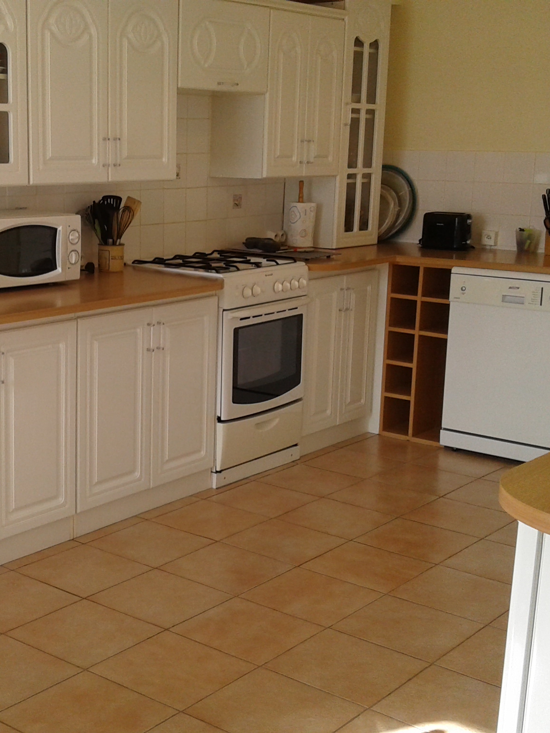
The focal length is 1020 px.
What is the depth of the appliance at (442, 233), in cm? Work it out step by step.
Endpoints: (422, 230), (471, 230)
Real size ≈ 25.5 cm
Size in the image = 471 - 422 = 49 px
Distance = focal length * real size / size in the image = 1020 * 25.5 / 49 = 530.8 cm
